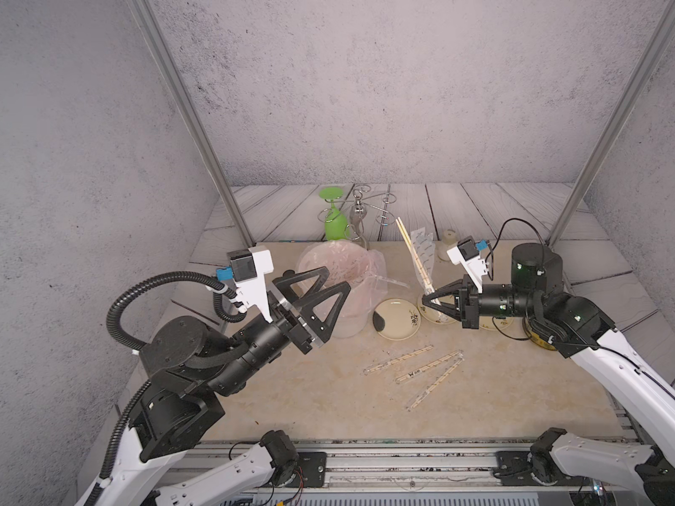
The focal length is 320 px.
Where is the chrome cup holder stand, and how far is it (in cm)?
(359, 204), 92.6 cm
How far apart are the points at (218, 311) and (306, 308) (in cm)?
11.1
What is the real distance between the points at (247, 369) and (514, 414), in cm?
72.3
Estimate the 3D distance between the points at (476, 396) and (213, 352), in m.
0.725
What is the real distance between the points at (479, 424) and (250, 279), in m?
0.710
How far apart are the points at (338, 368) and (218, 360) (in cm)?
59.4
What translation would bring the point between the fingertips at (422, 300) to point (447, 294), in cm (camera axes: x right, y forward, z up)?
3.9, -3.3, 1.4
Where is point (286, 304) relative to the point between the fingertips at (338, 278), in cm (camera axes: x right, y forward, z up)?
-6.0, -4.7, -3.1
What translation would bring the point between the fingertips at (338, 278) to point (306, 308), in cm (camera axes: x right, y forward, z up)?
-2.8, -7.1, -3.3
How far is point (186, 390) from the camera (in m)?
0.352
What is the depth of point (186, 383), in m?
0.347
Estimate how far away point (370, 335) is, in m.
0.981
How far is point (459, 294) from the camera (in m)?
0.545
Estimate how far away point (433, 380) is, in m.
0.884
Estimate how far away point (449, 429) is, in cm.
81.2
